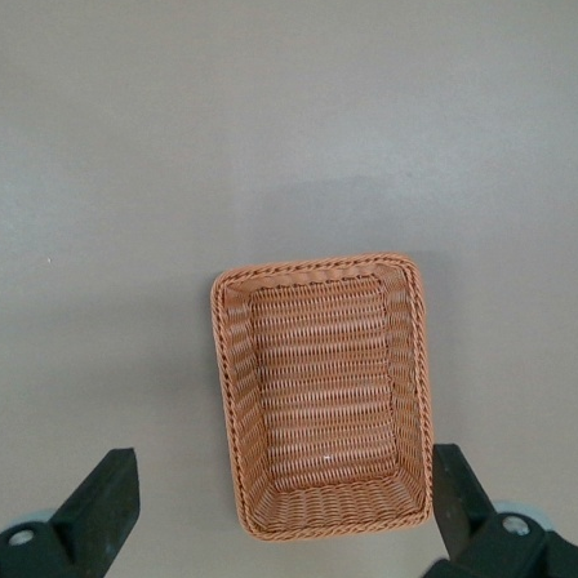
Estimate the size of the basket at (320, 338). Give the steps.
True size ≈ 33.3 cm
Edge pixels: (313, 261), (340, 533)
Size in pixels = sqrt((340 - 313)^2 + (533 - 261)^2) = 273 px
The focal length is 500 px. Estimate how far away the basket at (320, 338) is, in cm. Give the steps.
Distance from the camera = focal length * true size / size in pixels = 500 * 33.3 / 273 = 61.0 cm
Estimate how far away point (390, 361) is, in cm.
63.2
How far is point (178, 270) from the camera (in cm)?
62.8
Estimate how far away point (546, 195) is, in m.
0.615
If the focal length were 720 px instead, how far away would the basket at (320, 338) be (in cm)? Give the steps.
Distance from the camera = focal length * true size / size in pixels = 720 * 33.3 / 273 = 87.8 cm
